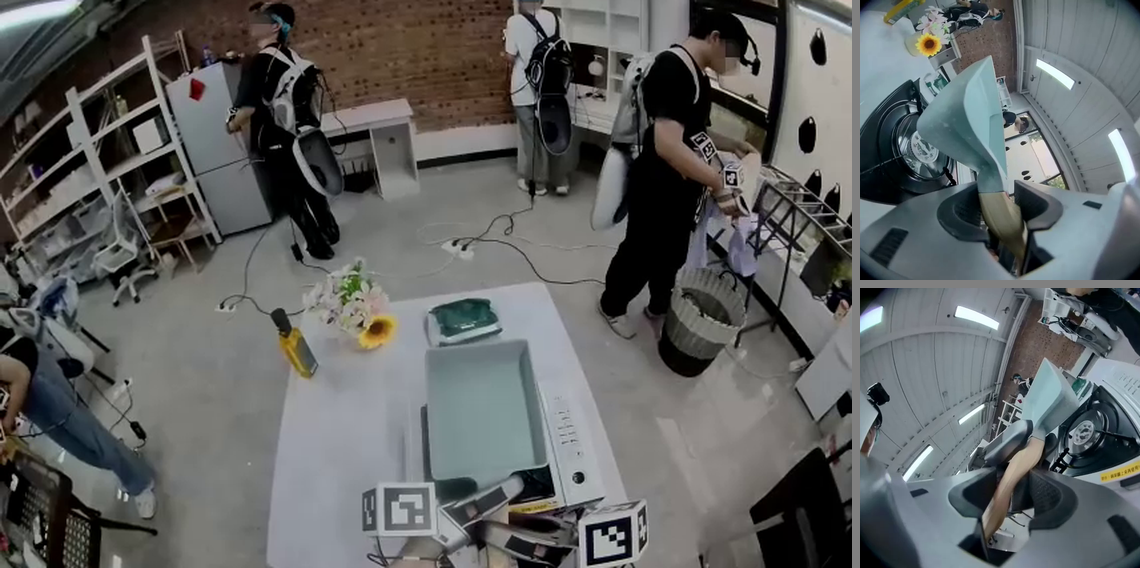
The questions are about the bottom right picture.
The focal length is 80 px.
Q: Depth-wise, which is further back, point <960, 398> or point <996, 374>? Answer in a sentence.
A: Point <996, 374> sits farther back.
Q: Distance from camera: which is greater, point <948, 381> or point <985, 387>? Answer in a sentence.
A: Point <985, 387> is the farther one.
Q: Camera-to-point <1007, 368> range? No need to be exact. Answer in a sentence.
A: The depth is 10 feet.
